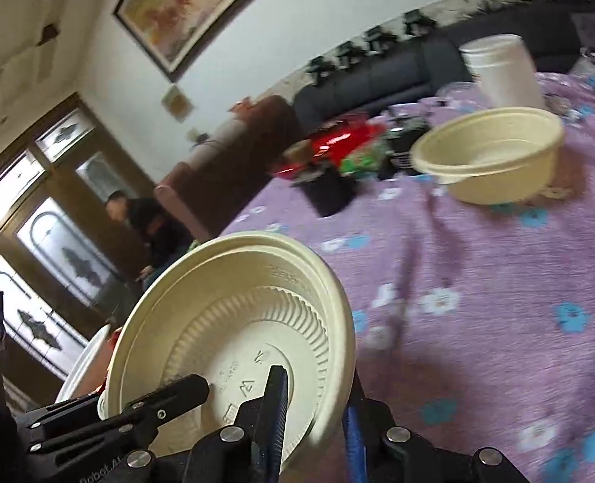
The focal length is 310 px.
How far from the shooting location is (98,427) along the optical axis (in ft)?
0.34

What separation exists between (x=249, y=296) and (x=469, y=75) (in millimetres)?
1312

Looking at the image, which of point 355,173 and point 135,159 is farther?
point 135,159

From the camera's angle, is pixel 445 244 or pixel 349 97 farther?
pixel 349 97

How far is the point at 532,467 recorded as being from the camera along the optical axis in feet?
0.25

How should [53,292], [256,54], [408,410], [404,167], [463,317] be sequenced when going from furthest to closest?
[53,292] > [256,54] > [404,167] > [463,317] > [408,410]

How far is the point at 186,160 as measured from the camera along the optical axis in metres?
1.41

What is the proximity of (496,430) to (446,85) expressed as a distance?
4.413 ft

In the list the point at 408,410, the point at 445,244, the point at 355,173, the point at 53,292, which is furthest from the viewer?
the point at 53,292

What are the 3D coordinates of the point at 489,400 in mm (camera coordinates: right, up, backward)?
(97, -75, -117)

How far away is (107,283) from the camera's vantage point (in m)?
2.73

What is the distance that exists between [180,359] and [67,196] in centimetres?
335.0

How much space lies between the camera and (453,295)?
18.2 centimetres

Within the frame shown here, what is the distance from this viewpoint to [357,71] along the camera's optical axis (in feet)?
4.35

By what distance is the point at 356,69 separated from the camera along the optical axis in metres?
1.33

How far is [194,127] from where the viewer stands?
2473 millimetres

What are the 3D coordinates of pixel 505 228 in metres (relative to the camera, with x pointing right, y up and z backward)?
(0.154, 0.016, -0.193)

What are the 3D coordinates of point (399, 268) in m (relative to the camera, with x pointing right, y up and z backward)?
(0.080, -0.019, -0.231)

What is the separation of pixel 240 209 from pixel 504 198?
144.8 cm

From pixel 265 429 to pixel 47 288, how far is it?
3.27 m

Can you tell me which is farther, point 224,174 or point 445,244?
point 224,174

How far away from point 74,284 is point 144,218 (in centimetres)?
134.6

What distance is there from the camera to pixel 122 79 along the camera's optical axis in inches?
91.40
